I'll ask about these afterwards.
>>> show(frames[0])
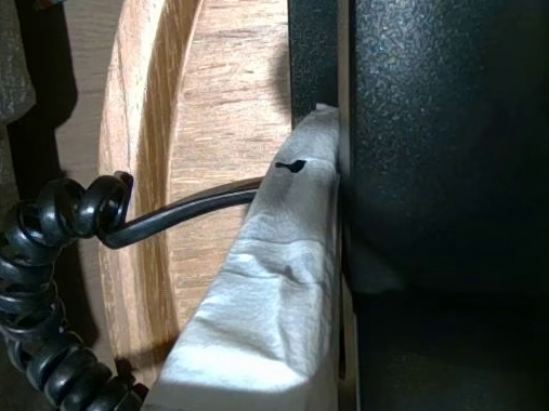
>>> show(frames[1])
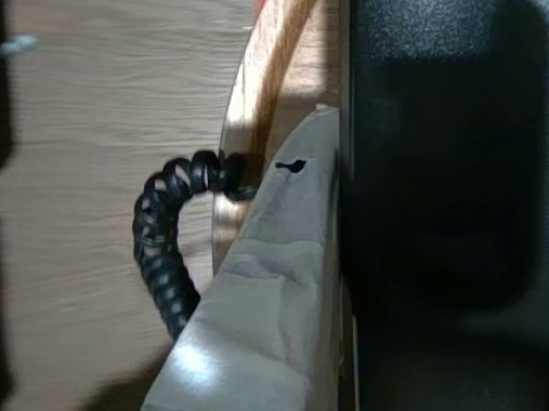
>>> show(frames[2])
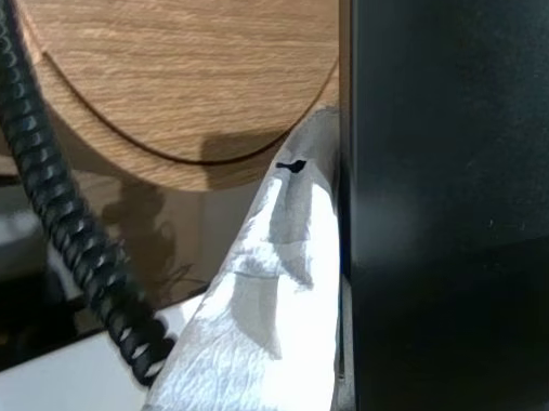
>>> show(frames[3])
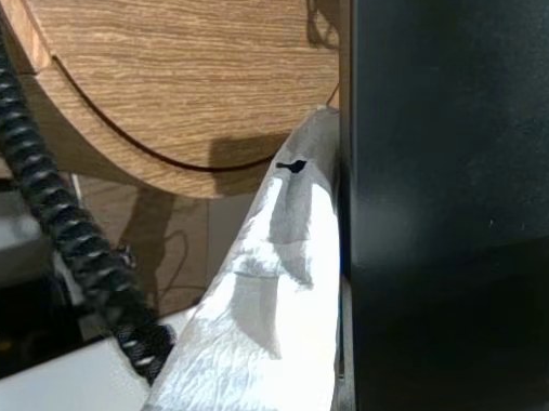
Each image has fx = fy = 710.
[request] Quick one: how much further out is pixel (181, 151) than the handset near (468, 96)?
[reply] Around 0.311 metres.
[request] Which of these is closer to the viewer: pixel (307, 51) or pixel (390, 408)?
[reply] Pixel (390, 408).
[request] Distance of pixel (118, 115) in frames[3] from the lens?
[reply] Around 0.385 metres.
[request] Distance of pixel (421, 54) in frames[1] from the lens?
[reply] Around 0.109 metres.
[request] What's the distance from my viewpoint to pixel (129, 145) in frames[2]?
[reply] Around 0.400 metres.
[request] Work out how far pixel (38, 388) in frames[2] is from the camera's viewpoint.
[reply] Around 0.571 metres.
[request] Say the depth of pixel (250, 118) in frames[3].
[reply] Around 0.469 metres.
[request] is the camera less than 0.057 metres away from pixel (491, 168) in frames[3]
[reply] Nope.
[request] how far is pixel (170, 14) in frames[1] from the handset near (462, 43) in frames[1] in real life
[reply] Around 0.857 metres.
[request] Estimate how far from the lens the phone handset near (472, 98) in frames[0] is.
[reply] Around 0.111 metres.
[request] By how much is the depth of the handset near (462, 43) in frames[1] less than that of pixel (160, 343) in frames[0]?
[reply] 0.096 metres.
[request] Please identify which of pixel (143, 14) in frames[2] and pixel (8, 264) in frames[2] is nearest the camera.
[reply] Pixel (143, 14) in frames[2].
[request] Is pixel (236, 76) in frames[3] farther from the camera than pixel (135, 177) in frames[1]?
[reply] Nope.
